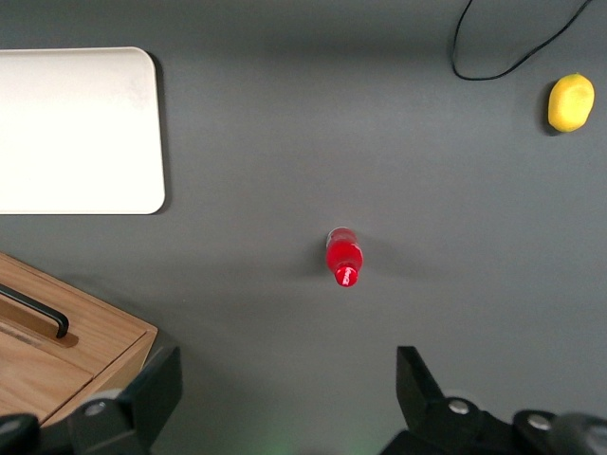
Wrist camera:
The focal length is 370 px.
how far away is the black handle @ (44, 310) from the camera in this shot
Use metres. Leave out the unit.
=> 0.532
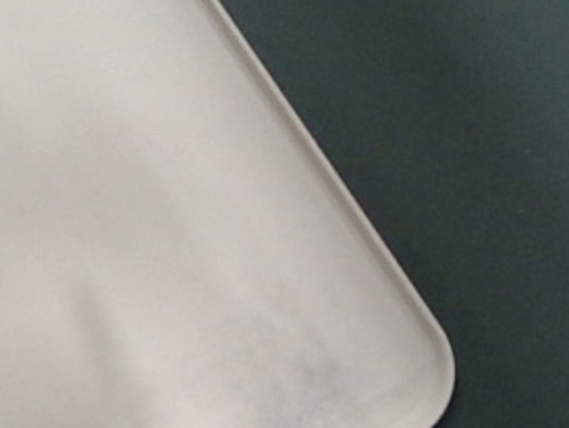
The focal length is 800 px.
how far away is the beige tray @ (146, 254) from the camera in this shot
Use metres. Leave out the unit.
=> 0.386
